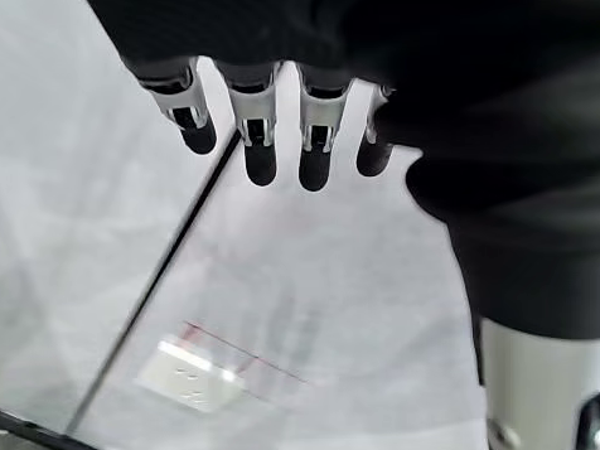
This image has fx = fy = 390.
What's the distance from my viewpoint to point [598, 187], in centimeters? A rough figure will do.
5

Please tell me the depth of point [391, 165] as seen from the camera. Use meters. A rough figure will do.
0.21

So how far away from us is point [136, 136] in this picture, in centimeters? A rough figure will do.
23

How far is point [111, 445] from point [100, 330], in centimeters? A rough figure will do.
25

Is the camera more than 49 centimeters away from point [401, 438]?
no

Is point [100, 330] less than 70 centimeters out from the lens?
yes

